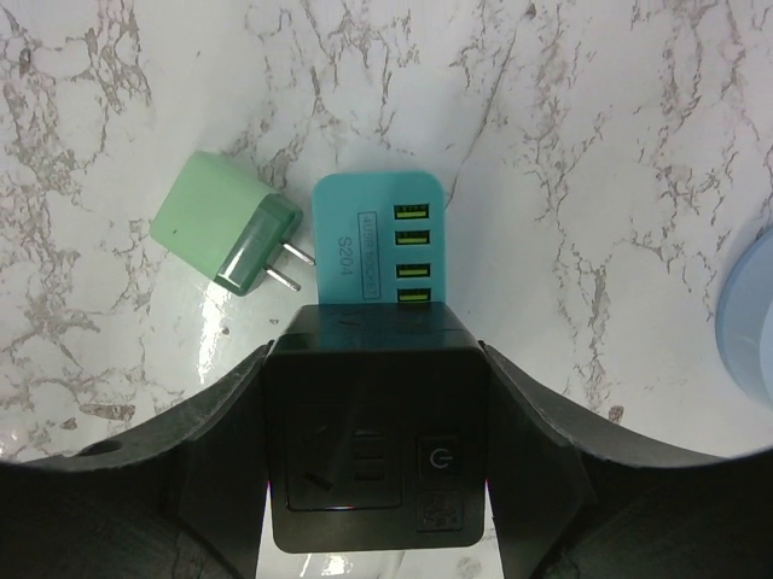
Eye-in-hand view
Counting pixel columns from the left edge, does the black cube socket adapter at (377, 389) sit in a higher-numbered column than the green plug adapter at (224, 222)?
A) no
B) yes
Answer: B
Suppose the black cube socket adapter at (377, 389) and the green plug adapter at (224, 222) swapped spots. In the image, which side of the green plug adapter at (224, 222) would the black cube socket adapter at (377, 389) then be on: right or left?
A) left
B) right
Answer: A
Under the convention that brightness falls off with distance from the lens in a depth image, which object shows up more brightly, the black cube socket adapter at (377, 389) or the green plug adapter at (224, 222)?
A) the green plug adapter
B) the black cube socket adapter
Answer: B
